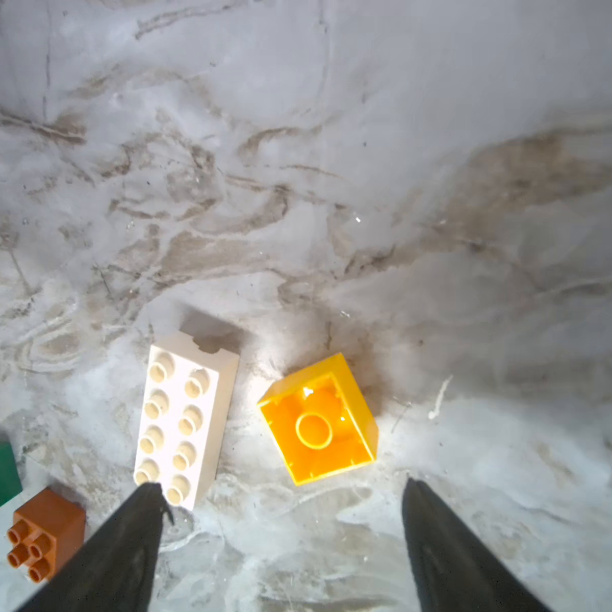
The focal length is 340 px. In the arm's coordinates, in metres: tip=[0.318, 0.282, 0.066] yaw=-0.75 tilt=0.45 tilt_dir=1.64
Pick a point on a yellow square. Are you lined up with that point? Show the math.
Yellow square: at (316, 419)
Where the gripper would land: (311, 449)
Error right in the picture ≈ 0.002 m
Error up in the picture ≈ 0.010 m
Picture right, in the arm's axes = (cos(yaw), sin(yaw)) = (cos(-0.75), sin(-0.75)) = (0.732, -0.682)
Picture up, in the arm's axes = (-sin(yaw), cos(yaw)) = (0.682, 0.732)
Move = error right · picture right + error up · picture up = 0.002 · (0.732, -0.682) + 0.010 · (0.682, 0.732) = (0.008, 0.006) m
Goal = tip + move = (0.318, 0.282) + (0.008, 0.006) = (0.326, 0.288) m
Distance to move = √(0.008² + 0.006²) = 0.010 m
Lined up (within 0.02 m)? 0.010 < 0.02, so yes
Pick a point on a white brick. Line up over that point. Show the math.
White brick: at (186, 419)
Where the gripper would land: (311, 449)
Error right in the picture ≈ -0.050 m
Error up in the picture ≈ 0.001 m
Picture right, in the arm's axes = (cos(yaw), sin(yaw)) = (cos(-0.75), sin(-0.75)) = (0.732, -0.682)
Picture up, in the arm's axes = (-sin(yaw), cos(yaw)) = (0.682, 0.732)
Move = error right · picture right + error up · picture up = -0.050 · (0.732, -0.682) + 0.001 · (0.682, 0.732) = (-0.036, 0.035) m
Goal = tip + move = (0.318, 0.282) + (-0.036, 0.035) = (0.282, 0.317) m
Distance to move = √((-0.036)² + 0.035²) = 0.050 m
Lined up before the move (within 0.02 m)? 0.050 ≥ 0.02, so no
